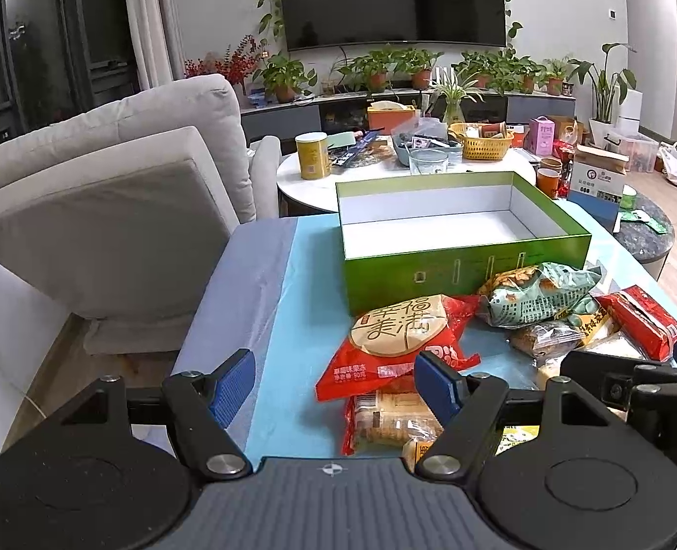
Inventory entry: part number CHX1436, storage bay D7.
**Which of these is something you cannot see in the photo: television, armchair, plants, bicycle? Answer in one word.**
Bicycle

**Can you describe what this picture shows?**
A gripper's jaws are over a blue-covered table with packaged snacks and an open green box, in a living room with a grey armchair, potted plants and a television.

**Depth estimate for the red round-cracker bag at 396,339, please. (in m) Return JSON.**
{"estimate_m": 0.263}

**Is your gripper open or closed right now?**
It is open.

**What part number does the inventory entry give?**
The part number is CHX1436.

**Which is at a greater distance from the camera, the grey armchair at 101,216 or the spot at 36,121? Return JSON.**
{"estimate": "spot at 36,121"}

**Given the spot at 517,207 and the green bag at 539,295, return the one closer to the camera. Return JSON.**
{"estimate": "green bag at 539,295"}

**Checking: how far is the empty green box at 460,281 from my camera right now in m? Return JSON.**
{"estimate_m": 0.351}

